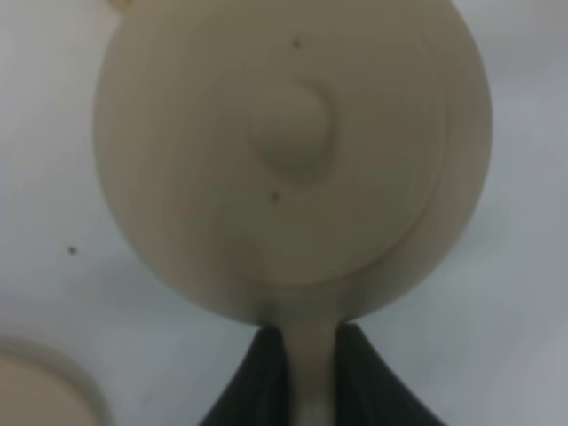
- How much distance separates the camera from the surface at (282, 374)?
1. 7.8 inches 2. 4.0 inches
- 2
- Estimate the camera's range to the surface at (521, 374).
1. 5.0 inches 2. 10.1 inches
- 2
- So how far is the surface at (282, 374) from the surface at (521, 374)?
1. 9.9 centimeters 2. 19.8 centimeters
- 2
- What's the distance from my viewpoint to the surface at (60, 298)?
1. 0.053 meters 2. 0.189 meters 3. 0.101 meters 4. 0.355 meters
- 2
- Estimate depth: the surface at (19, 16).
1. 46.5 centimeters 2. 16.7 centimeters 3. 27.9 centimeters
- 2
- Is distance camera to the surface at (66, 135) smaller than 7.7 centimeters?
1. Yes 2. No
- 2
